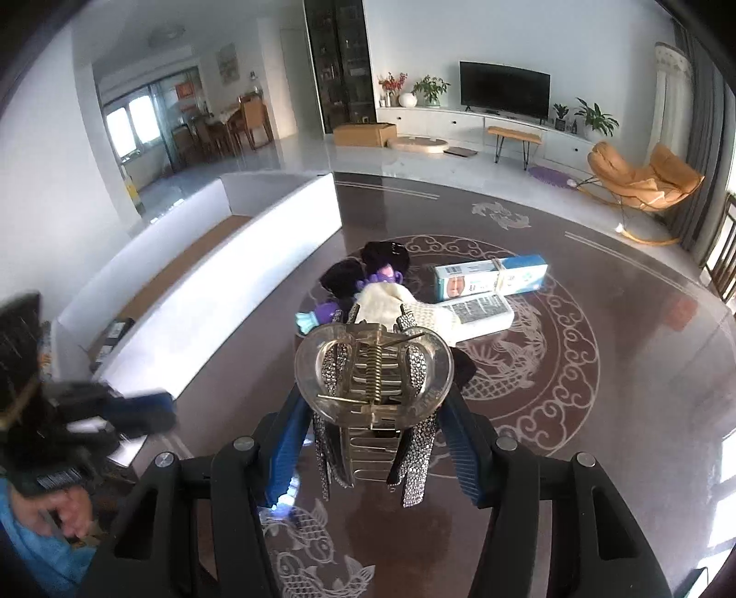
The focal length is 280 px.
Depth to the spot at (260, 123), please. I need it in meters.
3.403 meters
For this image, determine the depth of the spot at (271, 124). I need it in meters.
3.505 meters
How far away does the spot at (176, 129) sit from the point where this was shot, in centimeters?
319.5 centimeters
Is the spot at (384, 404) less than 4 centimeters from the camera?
no
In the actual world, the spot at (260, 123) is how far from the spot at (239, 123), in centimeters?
34.5 centimeters
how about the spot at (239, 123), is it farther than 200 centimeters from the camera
yes
